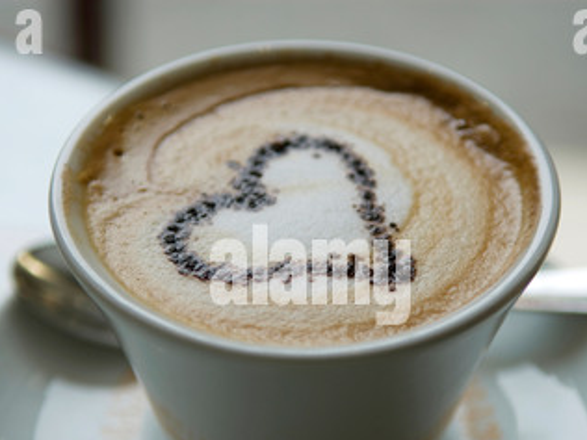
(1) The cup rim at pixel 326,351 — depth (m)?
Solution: 0.245
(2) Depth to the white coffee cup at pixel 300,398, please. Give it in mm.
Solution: 256
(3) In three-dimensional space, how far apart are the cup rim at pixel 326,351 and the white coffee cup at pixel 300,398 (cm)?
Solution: 1.5
